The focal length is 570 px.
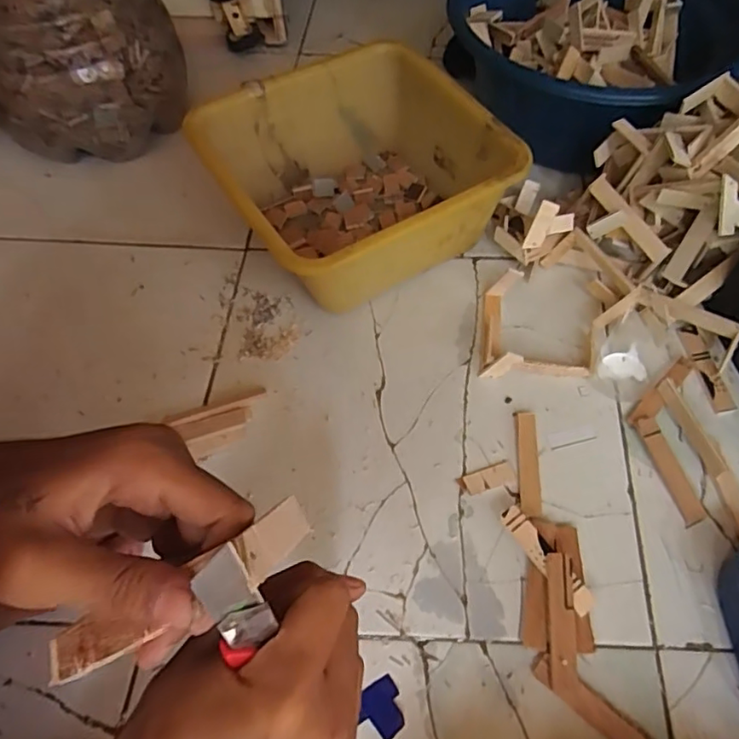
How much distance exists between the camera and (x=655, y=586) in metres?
0.442

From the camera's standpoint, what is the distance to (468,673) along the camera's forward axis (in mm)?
426

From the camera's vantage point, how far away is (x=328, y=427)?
21.42 inches

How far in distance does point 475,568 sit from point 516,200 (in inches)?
16.28

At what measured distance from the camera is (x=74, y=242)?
0.690 meters

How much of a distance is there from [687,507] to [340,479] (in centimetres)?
30.6

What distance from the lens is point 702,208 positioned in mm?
520

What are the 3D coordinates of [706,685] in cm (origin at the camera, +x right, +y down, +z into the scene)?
(25.3, 23.8, 40.0)

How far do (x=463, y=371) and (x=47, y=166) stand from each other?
0.584 meters

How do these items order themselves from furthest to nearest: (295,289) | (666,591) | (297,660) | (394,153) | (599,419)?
(394,153) > (295,289) > (599,419) > (666,591) > (297,660)

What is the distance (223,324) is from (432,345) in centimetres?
22.0

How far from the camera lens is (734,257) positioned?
532mm

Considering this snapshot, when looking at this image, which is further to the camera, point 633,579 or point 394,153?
point 394,153

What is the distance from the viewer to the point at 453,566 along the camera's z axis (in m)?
0.469

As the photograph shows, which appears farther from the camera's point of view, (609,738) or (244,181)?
(244,181)

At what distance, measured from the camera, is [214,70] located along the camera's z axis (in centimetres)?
88.4

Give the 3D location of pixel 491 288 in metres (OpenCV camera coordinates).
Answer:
(0.131, -0.085, 0.594)

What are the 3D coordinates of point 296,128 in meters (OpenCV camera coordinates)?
(-0.079, -0.270, 0.656)

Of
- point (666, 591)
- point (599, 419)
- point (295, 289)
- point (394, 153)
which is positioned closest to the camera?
point (666, 591)

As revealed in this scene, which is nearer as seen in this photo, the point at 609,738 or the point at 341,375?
the point at 609,738

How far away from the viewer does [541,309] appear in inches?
23.29

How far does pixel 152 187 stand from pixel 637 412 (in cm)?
61.1

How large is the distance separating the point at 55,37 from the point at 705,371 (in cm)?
72.4
